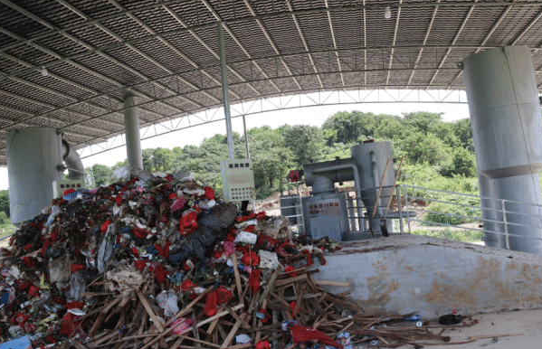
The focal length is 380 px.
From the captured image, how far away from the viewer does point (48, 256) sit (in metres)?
6.11

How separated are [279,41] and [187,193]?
945 centimetres

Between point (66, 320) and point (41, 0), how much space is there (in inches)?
342

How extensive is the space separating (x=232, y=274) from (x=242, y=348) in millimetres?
1173

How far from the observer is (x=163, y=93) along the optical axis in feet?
60.6

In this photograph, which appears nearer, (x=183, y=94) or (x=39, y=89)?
(x=39, y=89)

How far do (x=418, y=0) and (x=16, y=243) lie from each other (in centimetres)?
1236

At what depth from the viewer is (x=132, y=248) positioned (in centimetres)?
570

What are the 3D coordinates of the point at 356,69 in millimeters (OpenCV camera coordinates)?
(3894, -4777, 17204)

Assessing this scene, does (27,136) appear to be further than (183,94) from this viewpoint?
No

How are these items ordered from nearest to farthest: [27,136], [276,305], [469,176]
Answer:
1. [276,305]
2. [27,136]
3. [469,176]

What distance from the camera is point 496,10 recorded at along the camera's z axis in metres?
11.8

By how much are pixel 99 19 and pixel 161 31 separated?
2.13 meters

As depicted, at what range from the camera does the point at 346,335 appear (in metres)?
4.92

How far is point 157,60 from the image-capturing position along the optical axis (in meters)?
14.7

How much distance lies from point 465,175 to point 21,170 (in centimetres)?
3014

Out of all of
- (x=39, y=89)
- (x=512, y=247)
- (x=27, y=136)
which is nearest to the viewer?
(x=512, y=247)

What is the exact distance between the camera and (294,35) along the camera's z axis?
13.9 m

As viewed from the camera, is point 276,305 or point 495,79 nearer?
point 276,305

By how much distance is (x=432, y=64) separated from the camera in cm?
1682

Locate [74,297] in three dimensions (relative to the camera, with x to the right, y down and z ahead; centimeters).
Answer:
(-293, 184, 566)

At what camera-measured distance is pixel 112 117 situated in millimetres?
20918

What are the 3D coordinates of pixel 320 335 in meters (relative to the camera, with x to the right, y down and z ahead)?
(0.61, 1.98, 4.65)
